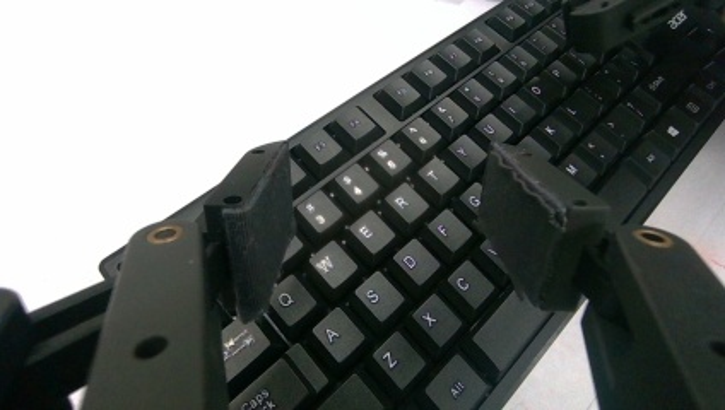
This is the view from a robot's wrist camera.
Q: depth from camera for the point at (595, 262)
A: 6.6 cm
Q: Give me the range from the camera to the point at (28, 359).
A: 6.1 cm
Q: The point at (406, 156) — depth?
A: 15.4 cm
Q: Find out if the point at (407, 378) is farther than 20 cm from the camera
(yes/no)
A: no
